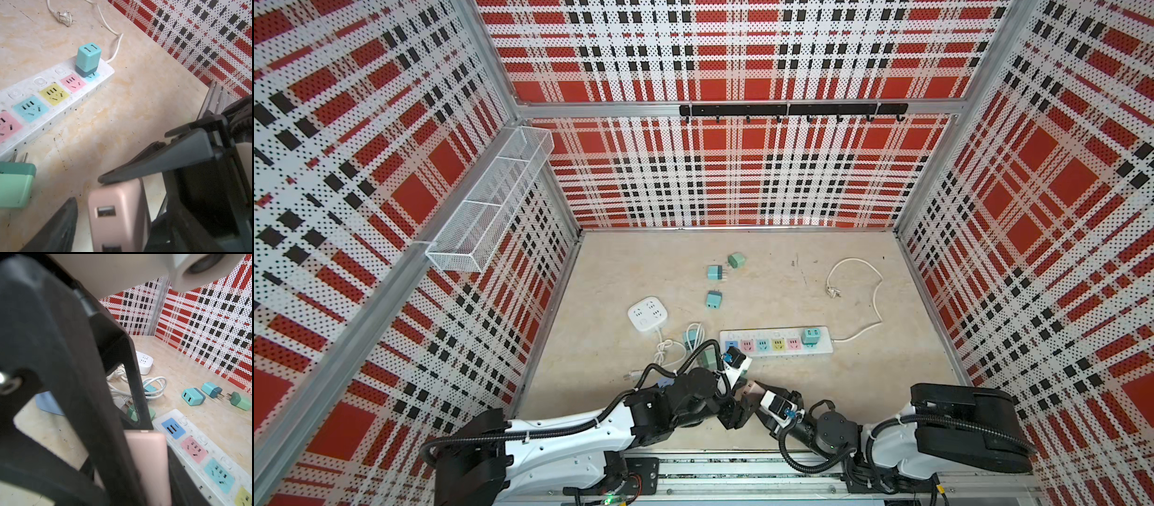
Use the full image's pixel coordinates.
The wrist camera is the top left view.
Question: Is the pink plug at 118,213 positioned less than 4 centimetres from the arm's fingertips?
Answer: yes

